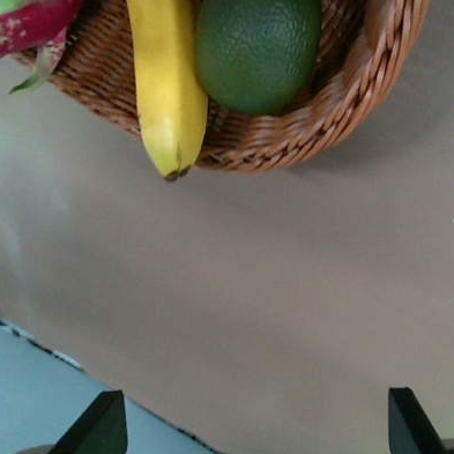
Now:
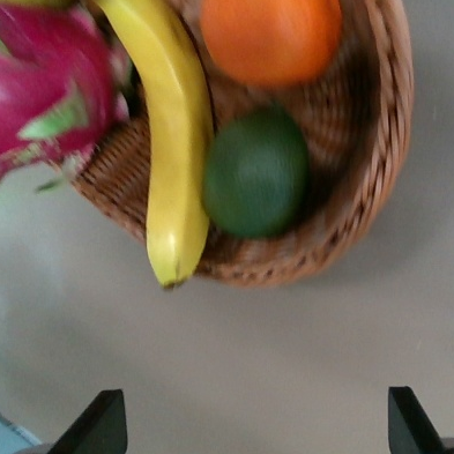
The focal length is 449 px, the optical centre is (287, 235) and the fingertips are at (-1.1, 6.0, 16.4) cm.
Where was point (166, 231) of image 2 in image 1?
[161, 114]
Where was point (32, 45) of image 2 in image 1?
out of view
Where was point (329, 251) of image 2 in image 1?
[350, 114]
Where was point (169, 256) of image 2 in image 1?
[168, 143]
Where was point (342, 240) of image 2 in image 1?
[365, 99]
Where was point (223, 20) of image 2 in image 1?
out of view
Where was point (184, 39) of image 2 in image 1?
out of view
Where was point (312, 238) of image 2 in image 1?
[329, 105]
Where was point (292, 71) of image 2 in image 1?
out of view
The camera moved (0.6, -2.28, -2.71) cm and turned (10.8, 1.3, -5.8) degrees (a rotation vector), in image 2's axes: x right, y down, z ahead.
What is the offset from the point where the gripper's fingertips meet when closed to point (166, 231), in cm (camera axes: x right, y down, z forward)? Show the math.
Same point in image 1: (161, 114)
Lens distortion: small
Without the rotation = (161, 114) rotated by (-10.8, -1.3, 5.8) degrees = (163, 189)
Shift in y = 189 - 231 = -42 px
Pixels from centre = 189 - 235 = -46 px
Depth = (focal length × move down - pixels from centre × move ahead) / shift = (449 × (-2.28) - (-46) × (-2.71)) / (-42) = (-1023.72 - 124.66) / (-42) = -1148.38 / (-42) = 27.3 cm
Right of the camera = (x - centre x) × depth / focal length = (166 - 287) × 27.3 / 449 = -7.4 cm
Down from the camera = (y - centre y) × depth / focal length = (231 - 235) × 27.3 / 449 = -0.2 cm
From the fingertips = (right, down, depth) - fingertips = (-7.4, -0.2, 27.3) - (-1.1, 6.0, 16.4) = (-6.3, -6.2, 10.9) cm
Between the fingers? no
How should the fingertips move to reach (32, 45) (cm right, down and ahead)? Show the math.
Same point in image 1: out of view, so can't triangulate
Depth ≈ 25.1 cm
Right of the camera ≈ -14.4 cm
Down from the camera ≈ -10.8 cm
From the fingertips = (right, down, depth) - fingertips = (-14.4, -10.8, 25.1) - (-1.1, 6.0, 16.4) = (-13.3, -16.8, 8.7) cm
Between the fingers? no
